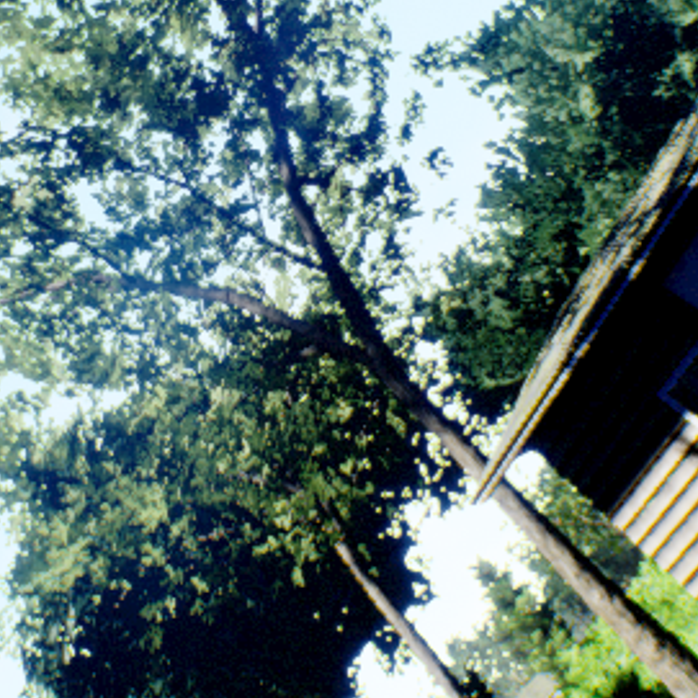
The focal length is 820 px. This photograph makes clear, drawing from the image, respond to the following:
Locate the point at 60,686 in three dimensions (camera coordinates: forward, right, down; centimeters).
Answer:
(4573, -1542, 1712)

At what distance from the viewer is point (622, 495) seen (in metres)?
13.3

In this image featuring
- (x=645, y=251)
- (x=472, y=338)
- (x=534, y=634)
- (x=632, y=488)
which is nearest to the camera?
(x=645, y=251)

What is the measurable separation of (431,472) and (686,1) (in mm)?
36339

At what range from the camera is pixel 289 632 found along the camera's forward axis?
45.1 metres

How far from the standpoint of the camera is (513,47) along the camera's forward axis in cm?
3806

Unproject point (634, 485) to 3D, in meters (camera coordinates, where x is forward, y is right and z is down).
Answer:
(13.16, 3.95, 1.75)

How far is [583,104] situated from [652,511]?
22293 mm

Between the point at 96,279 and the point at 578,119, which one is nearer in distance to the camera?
the point at 96,279

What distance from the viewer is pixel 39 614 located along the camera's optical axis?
132 feet

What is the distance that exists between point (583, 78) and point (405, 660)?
147 ft

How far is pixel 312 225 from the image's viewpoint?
19.9 meters

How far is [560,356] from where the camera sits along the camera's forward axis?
41.2ft

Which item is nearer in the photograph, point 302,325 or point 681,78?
point 302,325

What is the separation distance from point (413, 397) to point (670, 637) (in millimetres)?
6039

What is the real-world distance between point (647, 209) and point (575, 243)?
45.4 m

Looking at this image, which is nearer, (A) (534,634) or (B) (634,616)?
(B) (634,616)

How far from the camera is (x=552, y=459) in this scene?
13919mm

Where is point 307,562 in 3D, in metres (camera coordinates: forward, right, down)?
(50.34, -2.76, 11.51)

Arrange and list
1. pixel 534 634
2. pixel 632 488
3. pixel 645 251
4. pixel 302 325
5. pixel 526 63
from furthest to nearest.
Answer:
pixel 534 634, pixel 526 63, pixel 302 325, pixel 632 488, pixel 645 251

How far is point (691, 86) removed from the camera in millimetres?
29361

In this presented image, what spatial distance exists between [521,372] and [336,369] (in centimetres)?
2223

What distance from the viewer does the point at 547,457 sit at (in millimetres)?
13967
